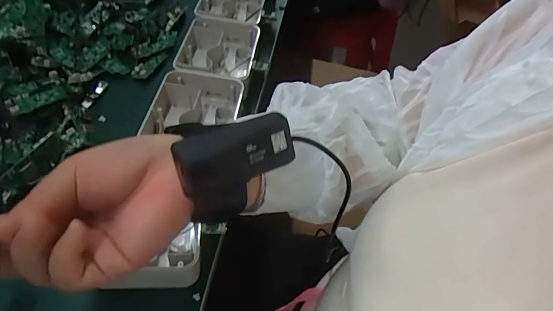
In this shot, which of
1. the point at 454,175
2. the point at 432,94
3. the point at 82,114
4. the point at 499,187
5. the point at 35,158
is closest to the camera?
the point at 499,187

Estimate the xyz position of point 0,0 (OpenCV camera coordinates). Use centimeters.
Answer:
(-37.5, -21.1, 51.7)

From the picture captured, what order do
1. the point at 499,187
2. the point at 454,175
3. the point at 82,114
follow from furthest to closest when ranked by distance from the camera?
the point at 82,114 → the point at 454,175 → the point at 499,187

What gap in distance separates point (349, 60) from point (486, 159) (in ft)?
4.51

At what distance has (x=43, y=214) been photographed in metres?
0.21

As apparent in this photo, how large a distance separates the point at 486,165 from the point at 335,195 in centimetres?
11.3

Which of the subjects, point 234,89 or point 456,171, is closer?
point 456,171

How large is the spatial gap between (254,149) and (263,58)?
484mm

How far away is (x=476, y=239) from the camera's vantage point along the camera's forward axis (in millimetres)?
200

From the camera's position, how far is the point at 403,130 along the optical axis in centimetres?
31.3

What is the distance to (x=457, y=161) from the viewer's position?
0.755 feet

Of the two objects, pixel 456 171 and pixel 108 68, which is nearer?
pixel 456 171

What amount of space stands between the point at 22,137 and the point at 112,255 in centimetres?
26.6

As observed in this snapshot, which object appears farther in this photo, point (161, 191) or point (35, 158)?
point (35, 158)

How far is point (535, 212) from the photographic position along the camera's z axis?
0.18 m

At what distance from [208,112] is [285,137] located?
0.28m

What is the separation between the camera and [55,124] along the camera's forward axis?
0.44m

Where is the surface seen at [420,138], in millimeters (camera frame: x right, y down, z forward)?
(106, -12, 283)

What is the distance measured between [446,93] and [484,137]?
0.06 metres

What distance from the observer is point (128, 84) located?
512 mm

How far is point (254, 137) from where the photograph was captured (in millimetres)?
214

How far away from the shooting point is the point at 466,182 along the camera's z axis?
21.4 cm

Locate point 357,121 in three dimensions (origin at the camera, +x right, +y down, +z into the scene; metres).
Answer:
(0.063, -0.026, 0.298)
